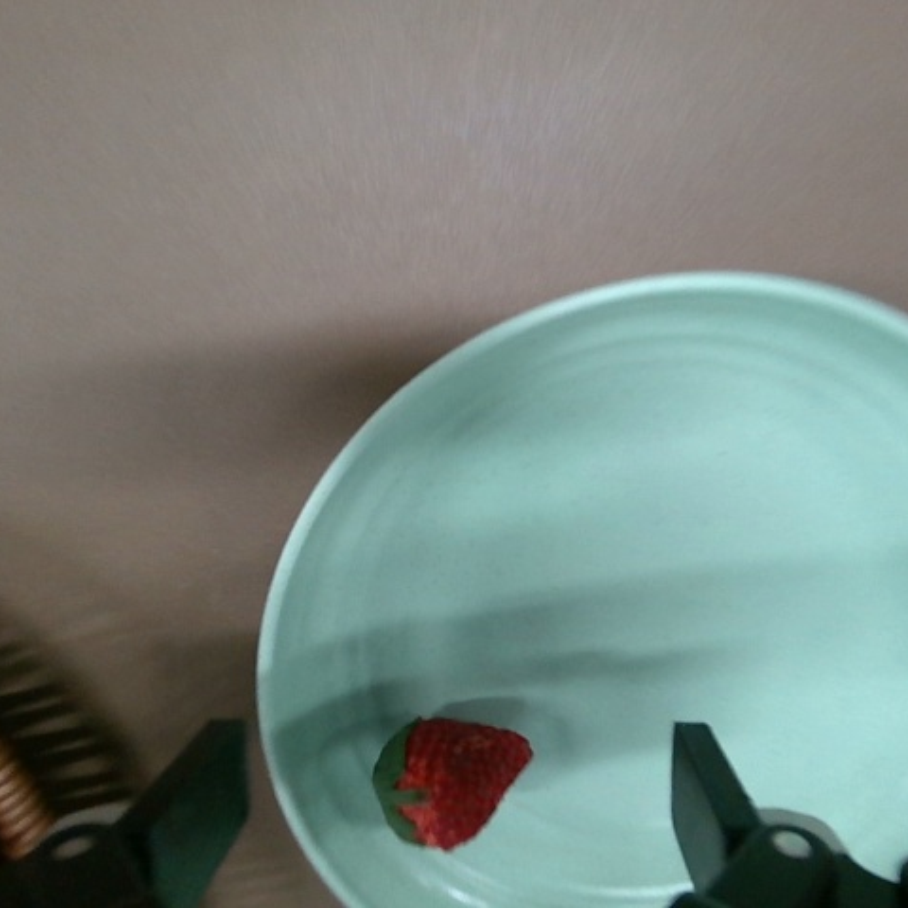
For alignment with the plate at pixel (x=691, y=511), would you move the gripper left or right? right
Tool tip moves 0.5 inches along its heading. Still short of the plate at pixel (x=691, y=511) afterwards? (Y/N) Y
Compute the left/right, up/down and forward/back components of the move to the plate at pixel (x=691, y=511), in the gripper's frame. right 2.2 inches, up 1.9 inches and forward 1.0 inches
